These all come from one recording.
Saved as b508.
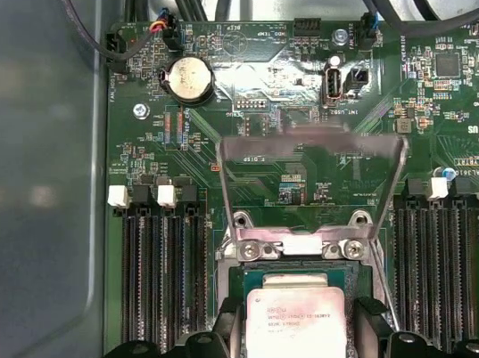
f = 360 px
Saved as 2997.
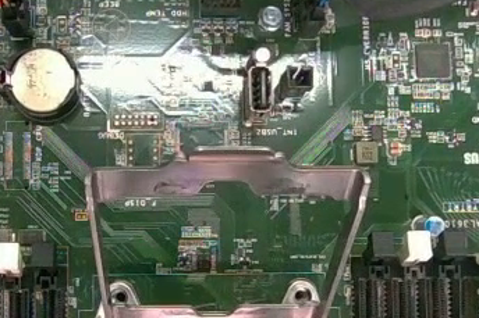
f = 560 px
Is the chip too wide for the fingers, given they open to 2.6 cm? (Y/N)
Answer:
N
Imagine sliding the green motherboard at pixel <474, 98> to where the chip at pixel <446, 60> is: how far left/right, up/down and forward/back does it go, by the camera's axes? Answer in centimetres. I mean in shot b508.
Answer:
1.3 cm left, then 1.8 cm up, then 0.1 cm forward
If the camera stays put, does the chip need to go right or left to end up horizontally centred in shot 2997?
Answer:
left
